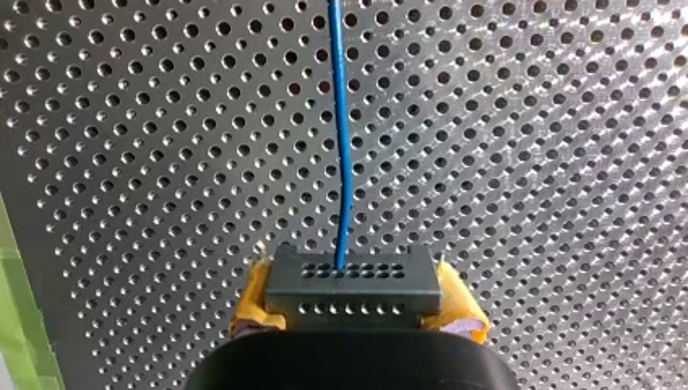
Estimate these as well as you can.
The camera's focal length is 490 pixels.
(1) Camera distance of pixel (36, 21)?
Options: 5.8 inches | 8.3 inches | 4.0 inches | 11.9 inches
Solution: 11.9 inches
(2) What's the distance between pixel (2, 264) and pixel (406, 104)?
Options: 12.9 inches | 8.7 inches
Solution: 12.9 inches
(3) Tell me how far into the scene pixel (607, 314) sits, measured from the camera.
Options: 4.7 inches | 7.1 inches | 16.6 inches | 10.9 inches
Solution: 16.6 inches
(4) I'd like the distance from the camera to pixel (263, 238).
Options: 9.8 inches | 14.8 inches | 6.5 inches
Solution: 14.8 inches
(5) Give me the range from the camera to pixel (645, 270).
Options: 25.6 inches | 15.9 inches
Solution: 15.9 inches
